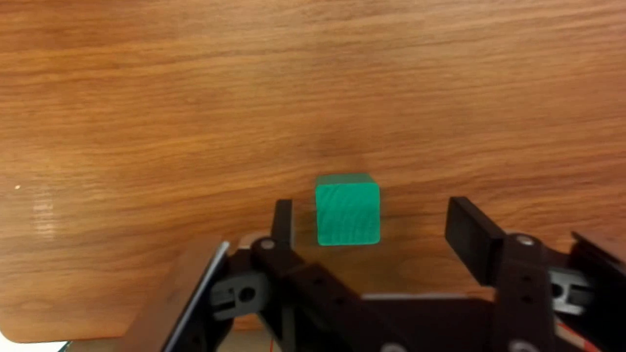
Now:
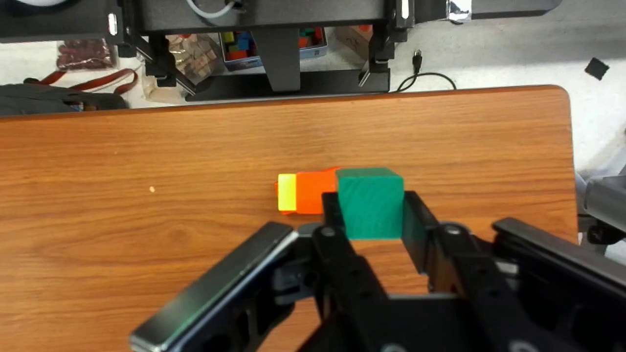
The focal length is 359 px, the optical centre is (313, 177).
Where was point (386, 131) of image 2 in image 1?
out of view
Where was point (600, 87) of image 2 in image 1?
out of view
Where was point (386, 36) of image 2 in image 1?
out of view
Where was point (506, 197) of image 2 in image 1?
out of view
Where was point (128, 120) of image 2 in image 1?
out of view
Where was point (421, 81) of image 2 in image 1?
out of view
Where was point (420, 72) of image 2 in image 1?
out of view
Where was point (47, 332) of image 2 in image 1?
[82, 113]
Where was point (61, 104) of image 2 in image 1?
out of view
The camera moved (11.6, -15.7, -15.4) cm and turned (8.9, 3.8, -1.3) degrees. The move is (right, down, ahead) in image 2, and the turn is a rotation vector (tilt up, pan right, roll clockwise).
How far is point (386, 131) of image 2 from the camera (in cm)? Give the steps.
In image 1: out of view, so can't triangulate
Depth ≈ 34.9 cm
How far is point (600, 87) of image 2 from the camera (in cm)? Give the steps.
In image 1: out of view, so can't triangulate
Depth ≈ 111.6 cm
